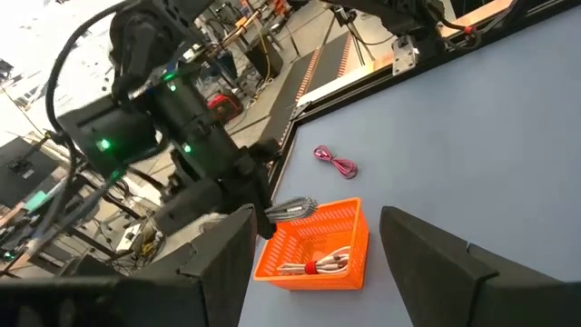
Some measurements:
gripper pushed 70 cm where it points... still short of the orange tray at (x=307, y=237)? No
